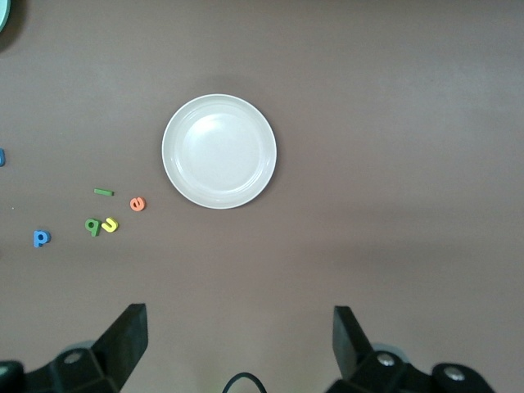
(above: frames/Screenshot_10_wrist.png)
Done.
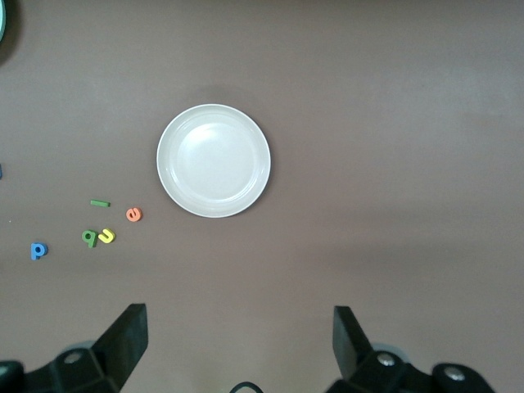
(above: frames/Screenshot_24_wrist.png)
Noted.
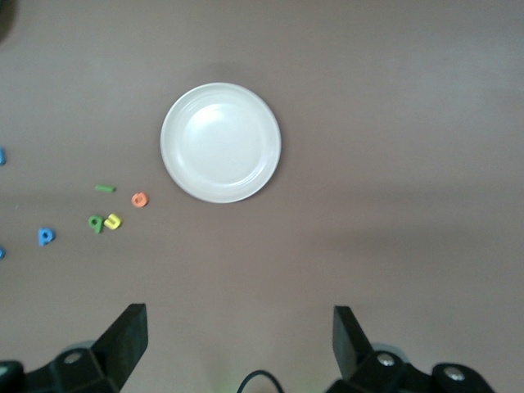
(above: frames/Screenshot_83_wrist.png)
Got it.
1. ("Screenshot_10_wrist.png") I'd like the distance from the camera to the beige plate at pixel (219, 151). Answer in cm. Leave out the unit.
57.0
